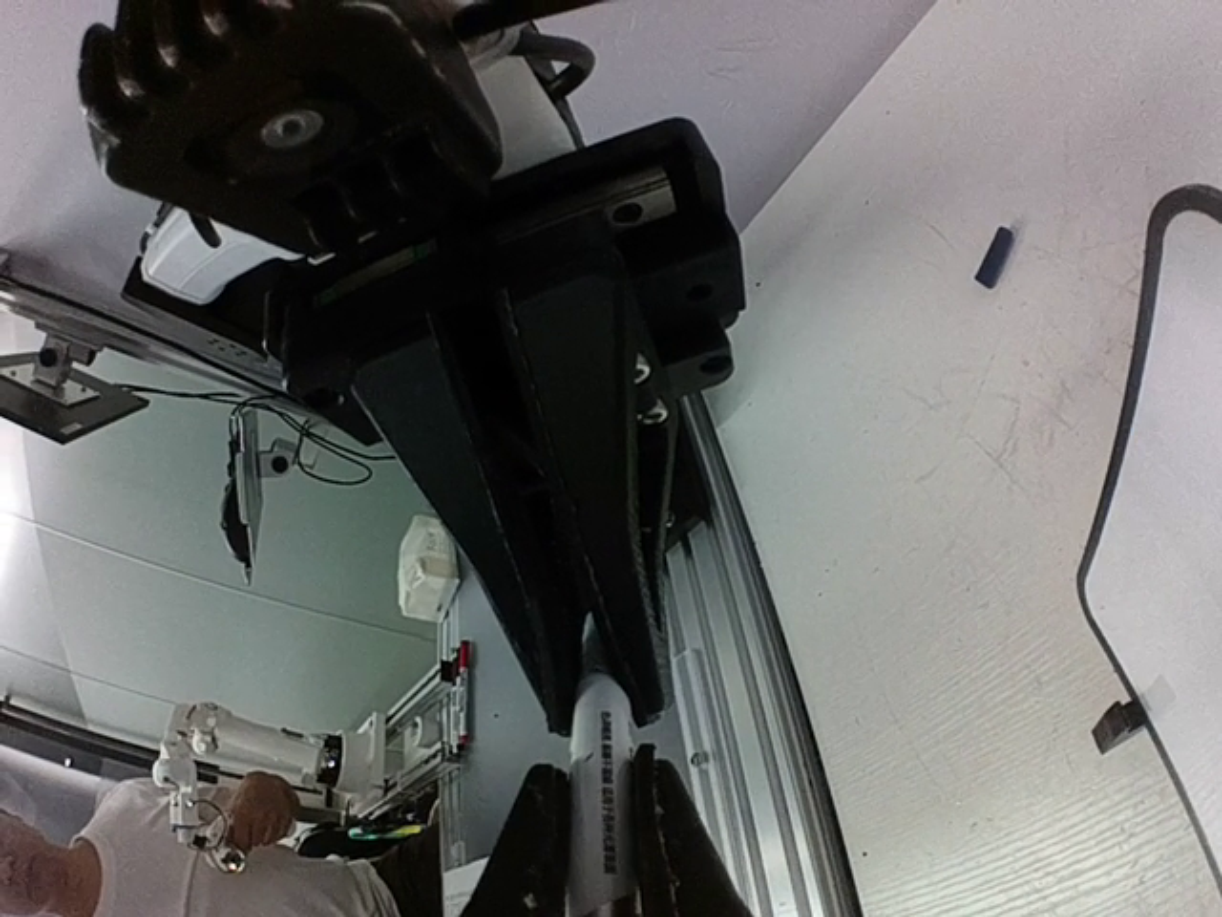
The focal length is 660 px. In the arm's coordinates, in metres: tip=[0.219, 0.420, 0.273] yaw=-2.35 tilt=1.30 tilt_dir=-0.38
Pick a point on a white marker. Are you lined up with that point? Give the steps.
White marker: pixel (602, 751)
Spot straight below the gripper: (1091, 771)
Error right in the image ≈ 0.003 m
Error up in the image ≈ 0.006 m
Image right, in the arm's axes = (cos(yaw), sin(yaw)) = (cos(-2.35), sin(-2.35)) = (-0.703, -0.711)
Image up, in the arm's axes = (-sin(yaw), cos(yaw)) = (0.711, -0.703)
Move = error right × image right + error up × image up = 0.003 × (-0.703, -0.711) + 0.006 × (0.711, -0.703) = (0.002, -0.006) m
New position = tip + move = (0.219, 0.420) + (0.002, -0.006) = (0.221, 0.414) m
Distance to move = √(0.002² + (-0.006)²) = 0.006 m
Lined up (within 0.02 m)? 0.006 < 0.02, so yes
